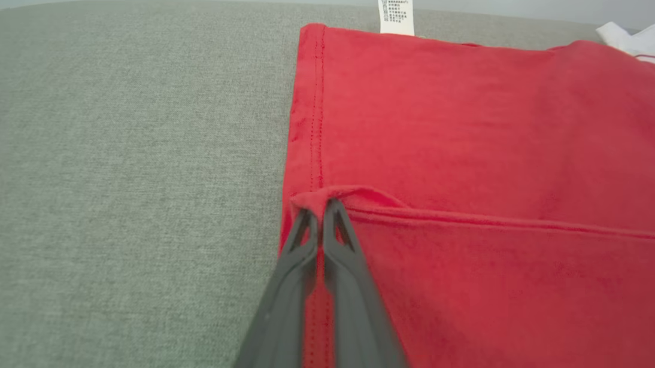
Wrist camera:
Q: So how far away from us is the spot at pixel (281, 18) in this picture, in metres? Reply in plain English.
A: The spot at pixel (281, 18) appears at a camera distance of 0.239 m.
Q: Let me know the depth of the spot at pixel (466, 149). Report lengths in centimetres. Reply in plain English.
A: The spot at pixel (466, 149) lies at roughly 17.1 cm from the camera.
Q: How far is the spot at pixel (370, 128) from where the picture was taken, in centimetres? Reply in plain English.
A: The depth of the spot at pixel (370, 128) is 17.4 cm.
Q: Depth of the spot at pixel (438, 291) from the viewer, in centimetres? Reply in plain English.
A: In camera coordinates, the spot at pixel (438, 291) has a depth of 12.3 cm.
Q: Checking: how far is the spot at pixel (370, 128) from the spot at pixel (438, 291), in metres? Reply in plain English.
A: Taking depth into account, the spot at pixel (370, 128) and the spot at pixel (438, 291) are 0.096 m apart.
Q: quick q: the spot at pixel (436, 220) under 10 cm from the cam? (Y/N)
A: N
